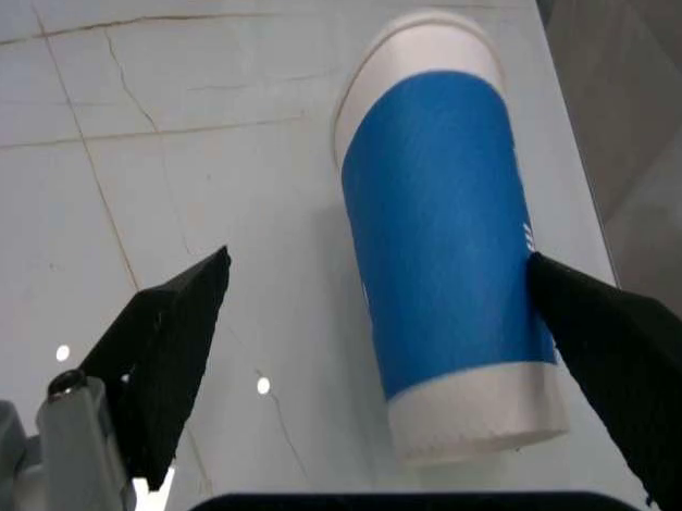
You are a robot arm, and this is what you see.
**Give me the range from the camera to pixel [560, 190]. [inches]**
Maybe 8.1 inches.

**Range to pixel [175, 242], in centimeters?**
I'd say 18.9 centimeters.

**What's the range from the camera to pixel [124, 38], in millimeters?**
Roughly 279 millimeters from the viewpoint.

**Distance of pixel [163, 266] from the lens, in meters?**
The camera is 0.182 meters from pixel [163, 266].

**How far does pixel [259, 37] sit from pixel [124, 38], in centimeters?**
The distance is about 11.0 centimeters.

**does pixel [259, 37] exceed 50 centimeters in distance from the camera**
no

